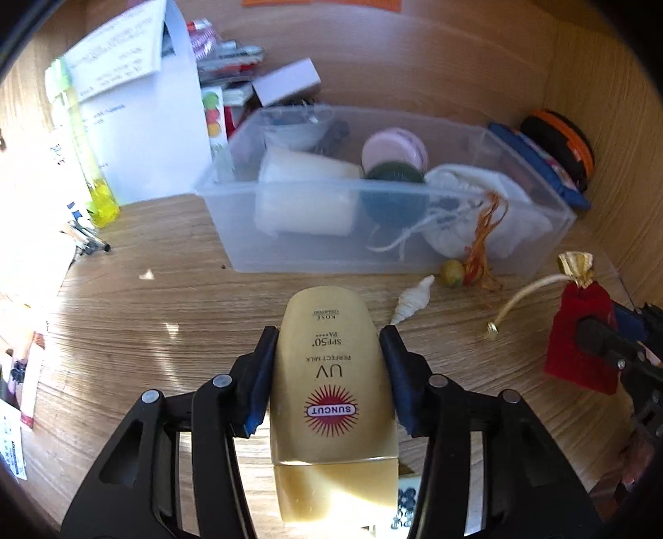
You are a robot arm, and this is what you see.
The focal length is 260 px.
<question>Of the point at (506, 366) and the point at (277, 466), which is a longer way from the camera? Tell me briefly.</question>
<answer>It would be the point at (506, 366).</answer>
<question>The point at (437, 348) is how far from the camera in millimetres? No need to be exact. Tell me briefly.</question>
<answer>The depth is 144 mm.</answer>
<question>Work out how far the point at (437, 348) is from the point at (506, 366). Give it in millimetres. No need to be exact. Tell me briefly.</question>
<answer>About 55 mm apart.</answer>
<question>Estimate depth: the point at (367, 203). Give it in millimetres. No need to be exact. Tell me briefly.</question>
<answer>Approximately 129 mm.</answer>
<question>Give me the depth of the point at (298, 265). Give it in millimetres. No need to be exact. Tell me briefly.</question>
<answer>That's 173 mm.</answer>
